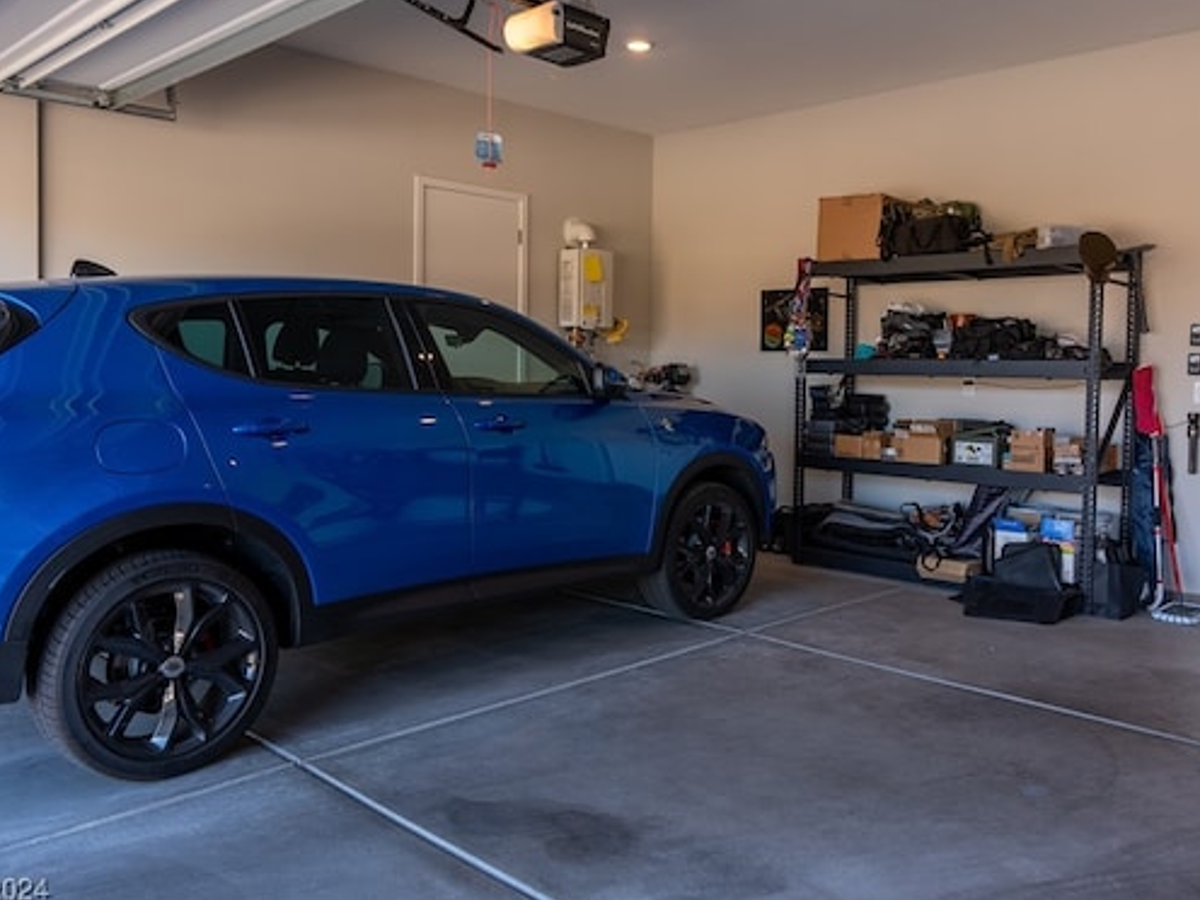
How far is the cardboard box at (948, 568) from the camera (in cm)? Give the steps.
Opposite edges: (916, 565), (980, 571)
True span ≈ 36.7 cm
Span in pixels = √((980 - 916)² + (571 - 565)²) = 64 px
Focal length ≈ 1010 px
Distance = focal length · true span / span in pixels = 1010 · 36.7 / 64 = 579.2 cm
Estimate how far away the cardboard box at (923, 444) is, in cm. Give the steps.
Opposite edges: (890, 442), (949, 442)
True span ≈ 35.6 cm
Span in pixels = 949 - 890 = 59 px
Distance = focal length · true span / span in pixels = 1010 · 35.6 / 59 = 609.4 cm
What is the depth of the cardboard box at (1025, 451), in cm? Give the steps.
Opposite edges: (1004, 457), (1053, 457)
True span ≈ 27.4 cm
Span in pixels = 1053 - 1004 = 49 px
Distance = focal length · true span / span in pixels = 1010 · 27.4 / 49 = 564.8 cm
